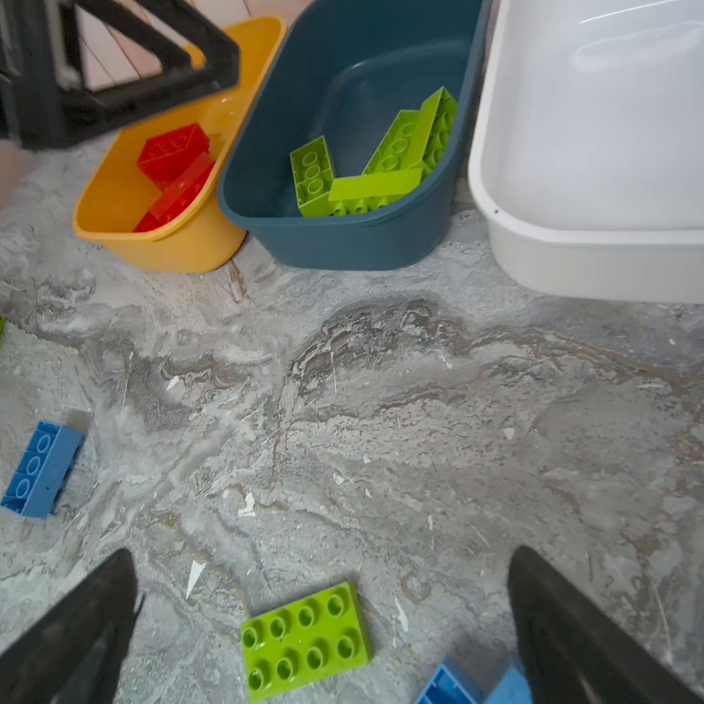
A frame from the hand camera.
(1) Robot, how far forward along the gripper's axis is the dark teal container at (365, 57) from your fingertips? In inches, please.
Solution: 15.3 in.
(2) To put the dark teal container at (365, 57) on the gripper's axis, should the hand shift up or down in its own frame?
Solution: Up.
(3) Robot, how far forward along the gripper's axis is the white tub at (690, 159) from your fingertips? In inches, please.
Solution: 7.4 in.
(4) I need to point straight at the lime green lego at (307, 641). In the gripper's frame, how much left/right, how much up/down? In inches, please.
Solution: 0.4 in left, then 4.8 in down.
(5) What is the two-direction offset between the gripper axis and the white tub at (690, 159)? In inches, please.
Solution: 8.2 in right, then 3.0 in up.
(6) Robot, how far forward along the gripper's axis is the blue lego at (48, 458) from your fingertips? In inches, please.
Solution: 6.9 in.
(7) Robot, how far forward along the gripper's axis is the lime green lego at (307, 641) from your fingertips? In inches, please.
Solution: 2.0 in.
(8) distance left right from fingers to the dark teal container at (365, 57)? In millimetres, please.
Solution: 35 mm right.
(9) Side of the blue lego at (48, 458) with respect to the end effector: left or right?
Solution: Left.
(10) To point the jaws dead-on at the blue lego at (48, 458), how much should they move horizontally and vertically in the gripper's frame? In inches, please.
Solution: 8.6 in left, then 4.9 in down.
